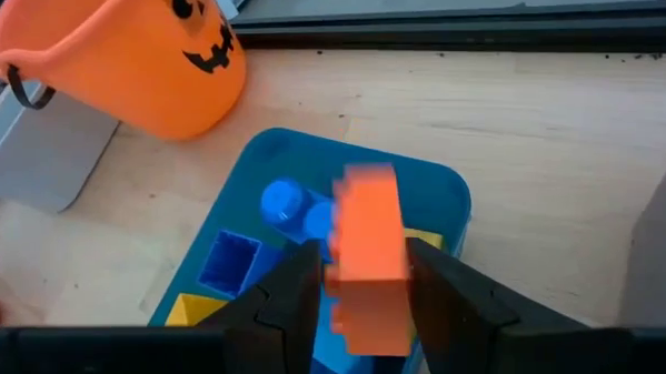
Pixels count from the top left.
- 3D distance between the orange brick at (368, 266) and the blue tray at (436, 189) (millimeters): 81
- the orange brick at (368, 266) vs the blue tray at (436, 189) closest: orange brick
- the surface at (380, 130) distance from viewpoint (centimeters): 25.5
